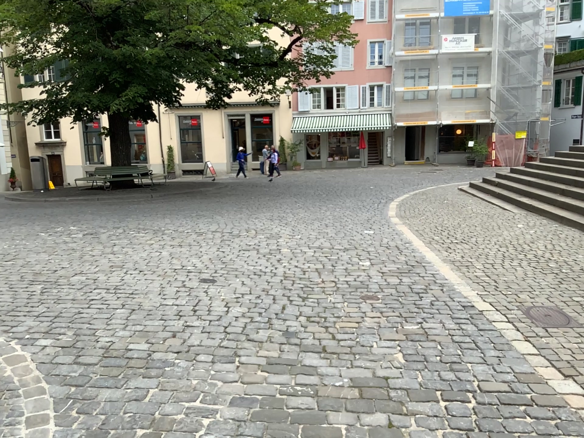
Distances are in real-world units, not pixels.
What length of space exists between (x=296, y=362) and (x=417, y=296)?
6.22 feet

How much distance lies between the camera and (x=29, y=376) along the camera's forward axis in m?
3.07

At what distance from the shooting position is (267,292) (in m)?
4.86

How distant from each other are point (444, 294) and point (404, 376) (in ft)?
6.24

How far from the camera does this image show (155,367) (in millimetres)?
3203

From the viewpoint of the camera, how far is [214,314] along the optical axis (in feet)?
13.8

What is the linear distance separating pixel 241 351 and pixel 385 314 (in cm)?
142

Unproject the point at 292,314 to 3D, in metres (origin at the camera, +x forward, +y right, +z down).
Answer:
(4.25, 0.04, 0.83)

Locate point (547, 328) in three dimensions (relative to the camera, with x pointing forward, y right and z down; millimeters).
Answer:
(3947, 2101, 882)

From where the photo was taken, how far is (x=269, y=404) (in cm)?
278

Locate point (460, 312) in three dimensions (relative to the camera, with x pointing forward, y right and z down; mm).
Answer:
(4320, 1534, 824)

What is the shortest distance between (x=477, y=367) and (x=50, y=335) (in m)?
3.13

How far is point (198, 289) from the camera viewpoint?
4902mm

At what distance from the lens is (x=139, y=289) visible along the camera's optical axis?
16.0ft

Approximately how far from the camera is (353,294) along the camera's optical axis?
191 inches

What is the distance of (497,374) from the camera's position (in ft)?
10.4

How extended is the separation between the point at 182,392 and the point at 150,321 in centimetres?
126
